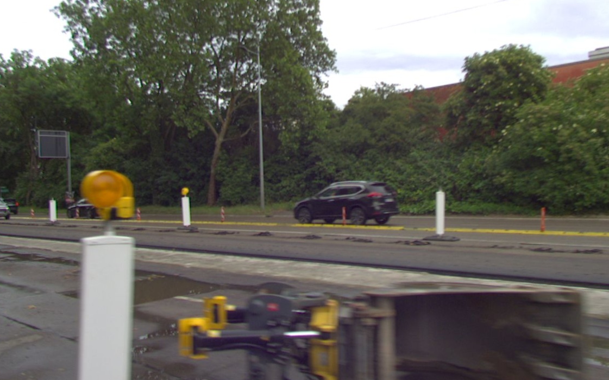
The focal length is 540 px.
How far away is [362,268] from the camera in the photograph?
1038cm

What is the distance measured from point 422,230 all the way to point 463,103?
1288 cm

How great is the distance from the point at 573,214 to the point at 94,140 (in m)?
45.6

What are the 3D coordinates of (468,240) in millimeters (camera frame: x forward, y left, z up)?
(14338, -4302, -1295)

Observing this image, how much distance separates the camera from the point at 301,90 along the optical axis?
114 feet

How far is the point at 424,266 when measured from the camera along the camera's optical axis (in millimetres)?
9977

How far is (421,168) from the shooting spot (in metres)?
29.9

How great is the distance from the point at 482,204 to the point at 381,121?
797 cm

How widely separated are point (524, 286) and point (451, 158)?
23.0 meters

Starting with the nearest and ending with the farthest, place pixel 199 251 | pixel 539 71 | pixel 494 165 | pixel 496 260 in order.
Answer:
pixel 496 260 < pixel 199 251 < pixel 494 165 < pixel 539 71

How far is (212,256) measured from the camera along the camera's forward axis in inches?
525

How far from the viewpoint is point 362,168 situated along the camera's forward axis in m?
32.0

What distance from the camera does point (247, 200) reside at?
36.6 meters

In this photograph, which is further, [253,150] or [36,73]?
[36,73]

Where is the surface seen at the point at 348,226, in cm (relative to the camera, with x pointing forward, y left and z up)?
(2232, -181, -145)

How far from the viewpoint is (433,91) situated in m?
36.8

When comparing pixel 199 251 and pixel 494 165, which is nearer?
pixel 199 251

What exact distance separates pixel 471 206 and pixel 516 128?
13.6ft

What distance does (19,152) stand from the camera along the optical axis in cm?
6488

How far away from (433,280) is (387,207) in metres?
10.8

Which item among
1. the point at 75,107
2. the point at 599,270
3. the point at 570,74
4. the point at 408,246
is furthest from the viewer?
the point at 75,107

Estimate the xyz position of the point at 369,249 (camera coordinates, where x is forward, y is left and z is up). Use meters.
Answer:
(12.73, -1.52, -1.35)

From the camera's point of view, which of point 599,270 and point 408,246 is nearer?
point 599,270
